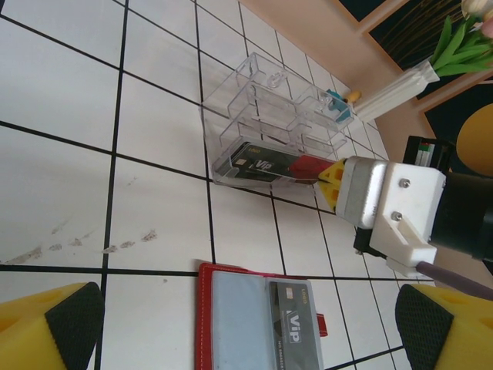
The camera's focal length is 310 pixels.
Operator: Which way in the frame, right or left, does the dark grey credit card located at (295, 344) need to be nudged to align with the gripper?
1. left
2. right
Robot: 1. left
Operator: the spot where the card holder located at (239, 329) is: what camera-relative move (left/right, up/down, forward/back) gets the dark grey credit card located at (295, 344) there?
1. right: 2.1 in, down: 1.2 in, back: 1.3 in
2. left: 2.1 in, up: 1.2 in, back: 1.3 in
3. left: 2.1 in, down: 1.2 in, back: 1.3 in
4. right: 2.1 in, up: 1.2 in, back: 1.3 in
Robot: 2. left: 2.1 in, up: 1.2 in, back: 1.3 in
